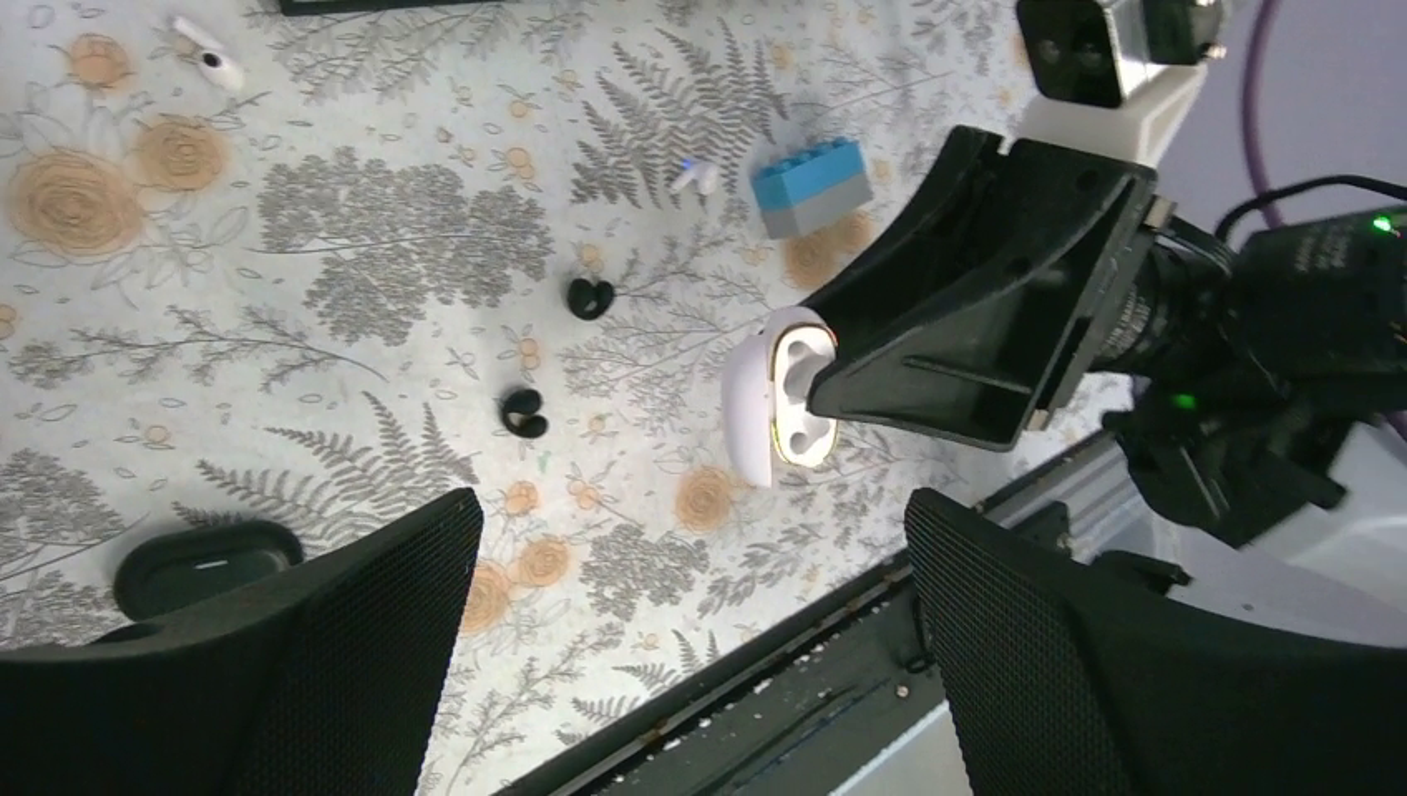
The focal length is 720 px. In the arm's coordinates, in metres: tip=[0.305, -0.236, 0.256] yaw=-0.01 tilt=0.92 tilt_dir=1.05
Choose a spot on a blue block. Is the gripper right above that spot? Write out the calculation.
Blue block: at (828, 165)
Spot straight below the gripper: (435, 399)
Error right in the image ~ 0.221 m
Error up in the image ~ 0.132 m
Image right, in the arm's axes = (cos(yaw), sin(yaw)) = (cos(-0.01), sin(-0.01)) = (1.000, -0.010)
Image up, in the arm's axes = (-sin(yaw), cos(yaw)) = (0.010, 1.000)
Move = error right * image right + error up * image up = 0.221 * (1.000, -0.010) + 0.132 * (0.010, 1.000) = (0.222, 0.130) m
Target = tip + move = (0.305, -0.236) + (0.222, 0.130) = (0.527, -0.106) m
Distance to move = sqrt(0.222**2 + 0.130**2) = 0.257 m
Lined up (within 0.02 m)? 0.257 >= 0.02, so no
